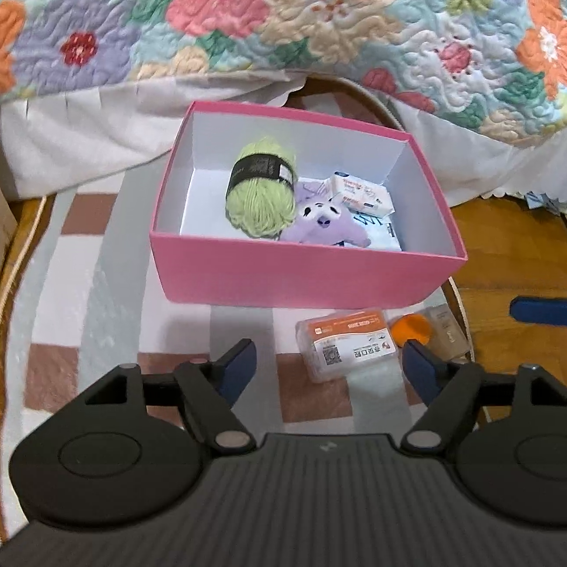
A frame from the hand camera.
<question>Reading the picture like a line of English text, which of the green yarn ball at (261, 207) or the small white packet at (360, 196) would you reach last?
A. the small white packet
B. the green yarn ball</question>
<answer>A</answer>
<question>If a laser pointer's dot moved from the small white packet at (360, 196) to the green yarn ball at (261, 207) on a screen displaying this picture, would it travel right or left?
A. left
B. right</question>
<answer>A</answer>
